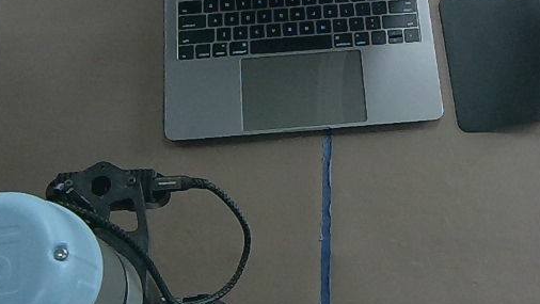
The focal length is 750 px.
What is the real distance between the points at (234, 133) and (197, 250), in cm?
12.9
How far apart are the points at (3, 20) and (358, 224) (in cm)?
47.2
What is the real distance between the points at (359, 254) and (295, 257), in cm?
6.7
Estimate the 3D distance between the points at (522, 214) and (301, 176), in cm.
24.0
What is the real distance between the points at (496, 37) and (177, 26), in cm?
36.9
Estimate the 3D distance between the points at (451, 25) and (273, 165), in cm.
26.2
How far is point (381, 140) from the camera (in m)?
0.825
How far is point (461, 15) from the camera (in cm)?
88.0
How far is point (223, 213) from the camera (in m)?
0.787
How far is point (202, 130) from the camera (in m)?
0.823
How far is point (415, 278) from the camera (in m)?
0.773
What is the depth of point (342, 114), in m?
0.825
